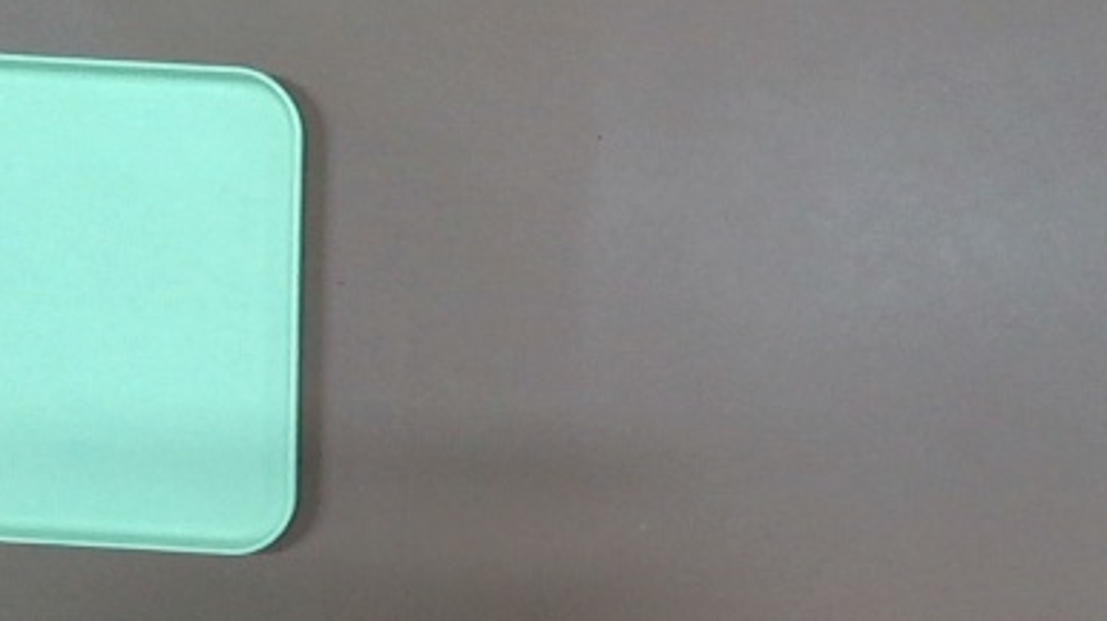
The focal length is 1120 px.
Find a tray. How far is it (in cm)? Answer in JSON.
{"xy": [44, 248], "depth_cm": 60.8}
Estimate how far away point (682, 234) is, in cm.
60.9
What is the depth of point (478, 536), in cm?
62.7
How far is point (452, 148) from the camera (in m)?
0.604
